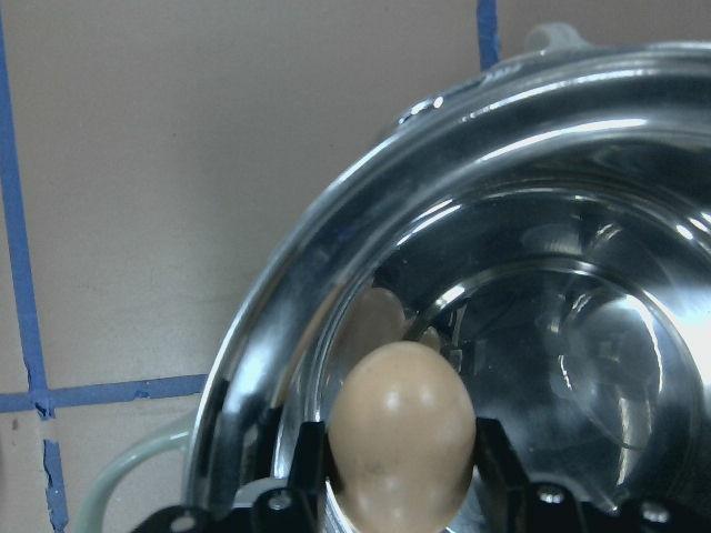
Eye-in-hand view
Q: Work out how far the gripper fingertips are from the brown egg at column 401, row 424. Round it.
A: 3 cm
